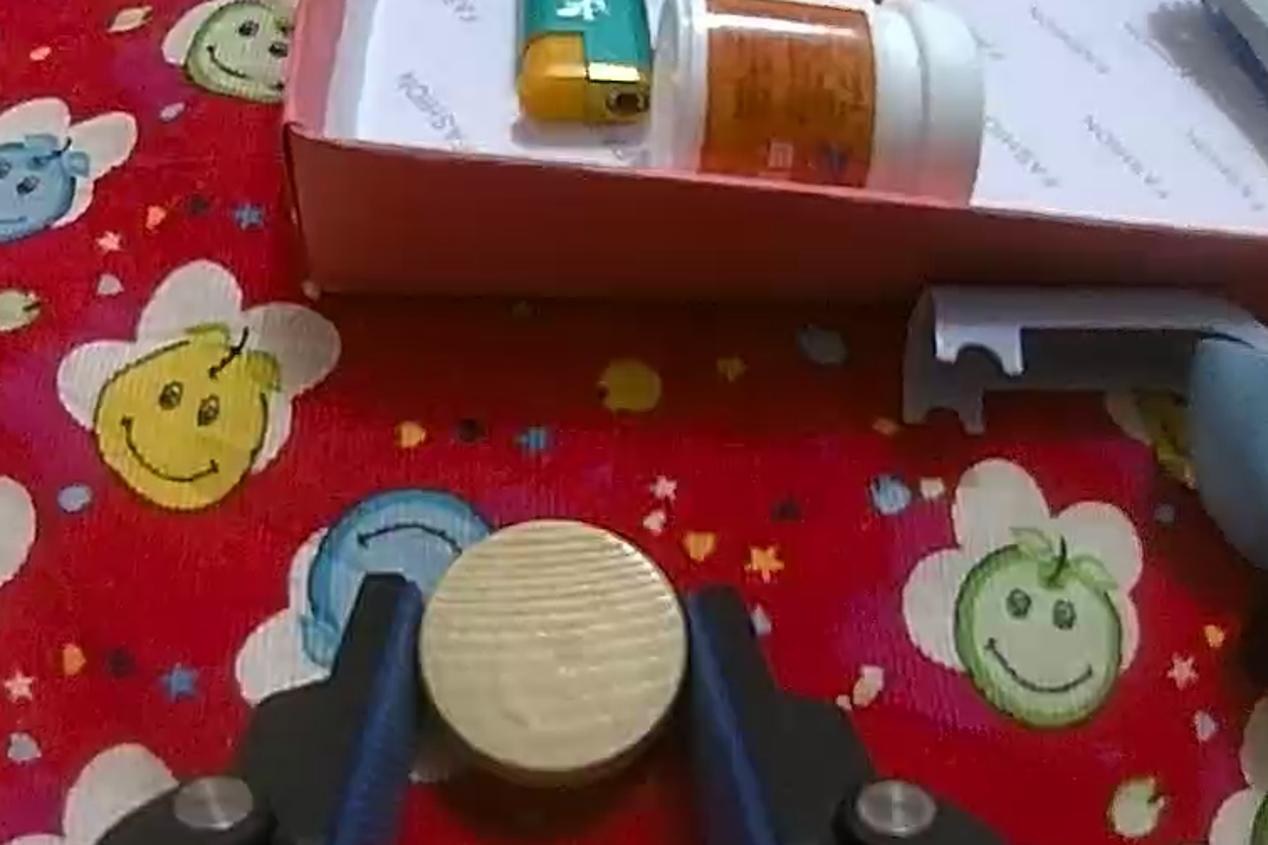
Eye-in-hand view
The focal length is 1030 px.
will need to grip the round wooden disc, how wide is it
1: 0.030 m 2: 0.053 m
1: 0.030 m
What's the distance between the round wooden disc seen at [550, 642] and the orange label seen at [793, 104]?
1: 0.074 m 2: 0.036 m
1: 0.074 m
